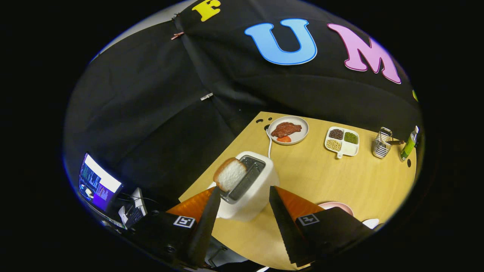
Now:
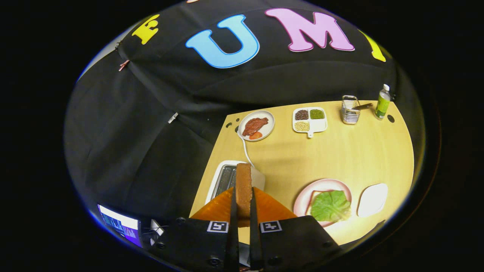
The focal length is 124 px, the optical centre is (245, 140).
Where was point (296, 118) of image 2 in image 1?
[330, 135]
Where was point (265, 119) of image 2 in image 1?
[299, 126]
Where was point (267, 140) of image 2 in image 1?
[295, 147]
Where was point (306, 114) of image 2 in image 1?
[341, 134]
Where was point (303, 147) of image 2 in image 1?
[328, 166]
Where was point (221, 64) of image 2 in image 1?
[274, 59]
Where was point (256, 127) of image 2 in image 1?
[288, 131]
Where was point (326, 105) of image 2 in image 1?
[361, 131]
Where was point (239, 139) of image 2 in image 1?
[266, 137]
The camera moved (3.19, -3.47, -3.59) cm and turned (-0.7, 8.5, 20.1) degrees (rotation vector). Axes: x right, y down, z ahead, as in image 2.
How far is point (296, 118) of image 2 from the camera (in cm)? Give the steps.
In image 1: (330, 135)
Lens distortion: too large to triangulate
Estimated depth ≈ 55.9 cm
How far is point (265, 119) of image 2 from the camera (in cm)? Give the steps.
In image 1: (299, 126)
Lens distortion: small
With the camera's turn undone = (299, 126) rotated by (0.7, -8.5, -20.1) degrees = (271, 111)
Disparity in y = 111 − 119 = -8 px, too small to triangulate
Estimated depth ≈ 64.6 cm
